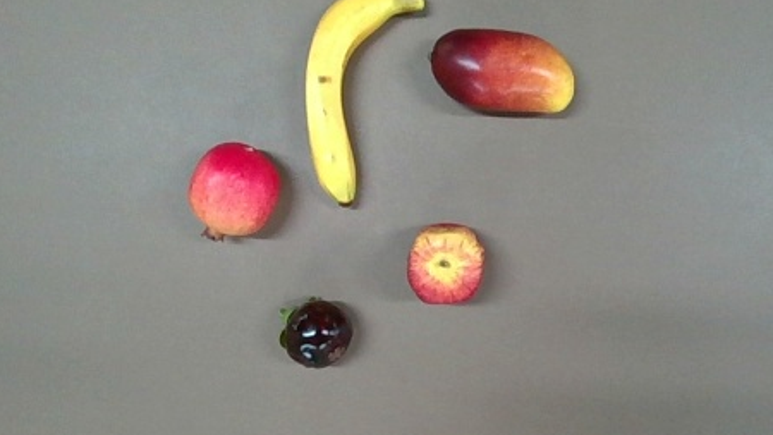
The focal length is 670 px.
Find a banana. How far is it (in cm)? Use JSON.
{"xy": [335, 88], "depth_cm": 56.9}
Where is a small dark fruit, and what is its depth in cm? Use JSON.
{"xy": [318, 330], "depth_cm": 58.2}
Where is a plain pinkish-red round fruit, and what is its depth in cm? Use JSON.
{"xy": [236, 191], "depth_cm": 55.0}
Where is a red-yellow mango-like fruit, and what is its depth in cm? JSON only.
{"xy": [502, 71], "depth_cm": 54.0}
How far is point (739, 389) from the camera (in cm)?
61.9
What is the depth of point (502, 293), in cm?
61.8
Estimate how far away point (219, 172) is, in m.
0.55
